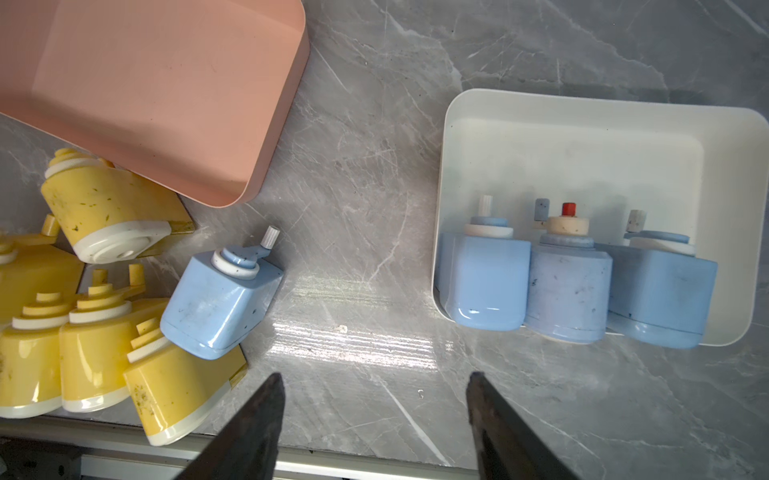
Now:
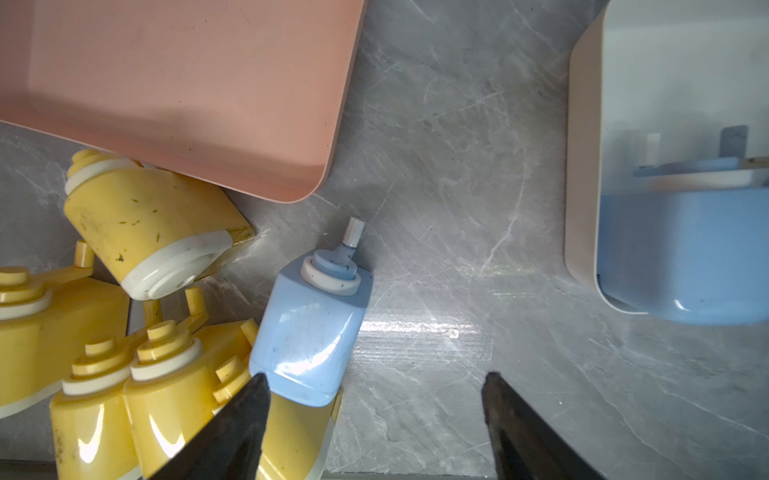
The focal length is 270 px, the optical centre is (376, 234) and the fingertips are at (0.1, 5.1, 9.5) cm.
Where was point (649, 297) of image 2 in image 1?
[450, 307]
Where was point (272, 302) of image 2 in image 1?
[184, 276]
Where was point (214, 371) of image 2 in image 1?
[135, 326]
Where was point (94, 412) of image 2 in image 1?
[33, 343]
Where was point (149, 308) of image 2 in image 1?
[97, 275]
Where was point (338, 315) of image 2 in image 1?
[231, 291]
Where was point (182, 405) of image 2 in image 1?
[105, 346]
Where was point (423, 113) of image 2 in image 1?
[336, 155]
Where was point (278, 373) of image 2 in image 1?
[179, 328]
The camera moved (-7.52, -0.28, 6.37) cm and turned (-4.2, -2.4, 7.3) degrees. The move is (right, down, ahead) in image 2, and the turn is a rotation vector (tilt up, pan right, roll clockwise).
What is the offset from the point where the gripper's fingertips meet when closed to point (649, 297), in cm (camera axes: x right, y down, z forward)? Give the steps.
Match in image 1: (450, 307)
Lens distortion: small
With the camera's turn undone = (450, 307) rotated by (4.2, 2.4, -7.3) degrees = (468, 276)
Shift in x = 468 - 649 = -181 px
Pixels from centre = 468 - 376 = 92 px
Depth = (focal length * move right - pixels from centre * move ahead) / shift = (270 * (-7.52) - 92 * 6.37) / (-181) = (-2030.4 - 586.04) / (-181) = -2616.44 / (-181) = 14.5 cm
Right of the camera: about 14.7 cm
Down from the camera: about 3.2 cm
Offset = (right, down, depth) - fingertips = (14.7, 3.2, 14.5) - (0.1, 5.1, 9.5) = (14.6, -1.9, 5.0) cm
Between the fingers? no
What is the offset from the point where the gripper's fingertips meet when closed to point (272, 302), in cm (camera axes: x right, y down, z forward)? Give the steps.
Match in image 1: (184, 276)
Lens distortion: small
With the camera's turn undone = (184, 276) rotated by (4.2, 2.4, -7.3) degrees = (208, 277)
Shift in x = 208 - 272 = -64 px
Pixels from centre = 208 - 376 = -168 px
Depth = (focal length * move right - pixels from centre * move ahead) / shift = (270 * (-7.52) - (-168) * 6.37) / (-64) = (-2030.4 - (-1070.16)) / (-64) = -960.24 / (-64) = 15.0 cm
Right of the camera: about -5.8 cm
Down from the camera: about 3.5 cm
Offset = (right, down, depth) - fingertips = (-5.8, 3.5, 15.0) - (0.1, 5.1, 9.5) = (-5.9, -1.6, 5.5) cm
Between the fingers? no
